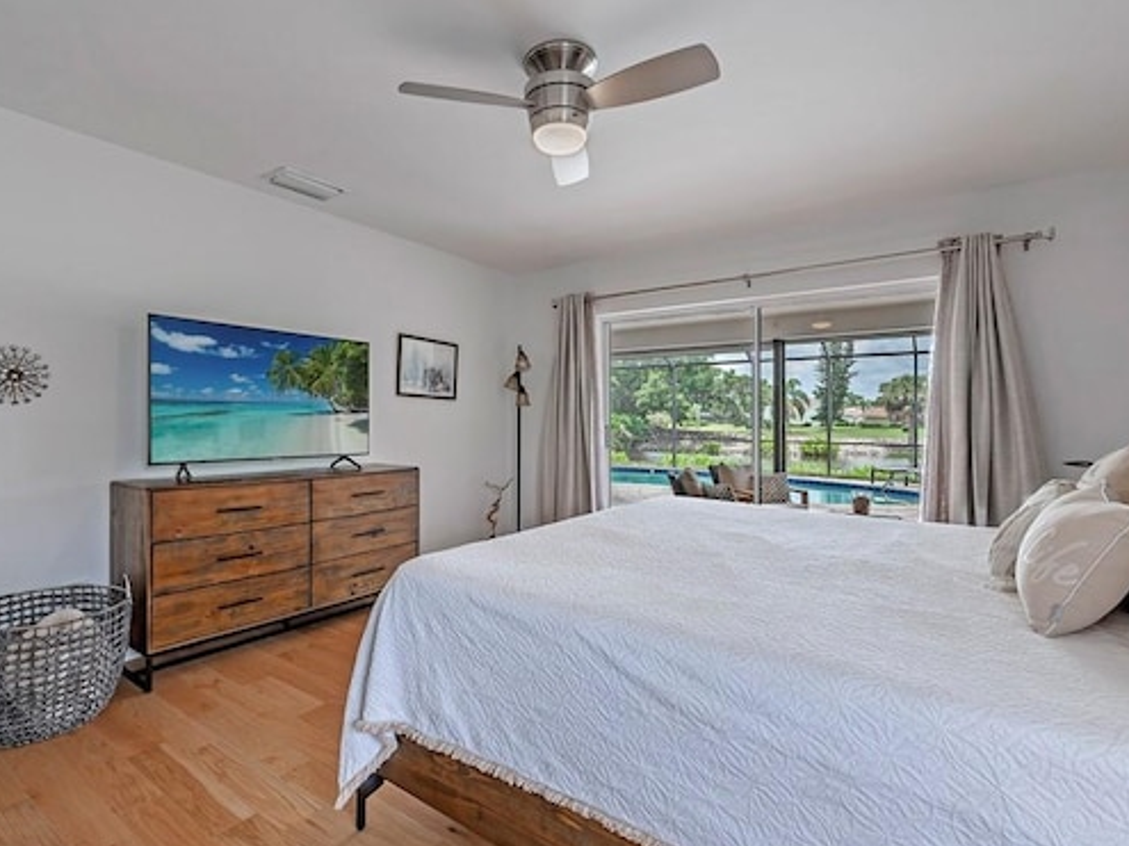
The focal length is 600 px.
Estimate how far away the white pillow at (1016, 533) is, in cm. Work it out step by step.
Endpoints: (1068, 479), (998, 588)
Actual span ≈ 34.4 cm
Apparent span = √((1068 - 998)² + (588 - 479)²) = 130 px
Depth = focal length × actual span / apparent span = 600 × 34.4 / 130 = 158.8 cm
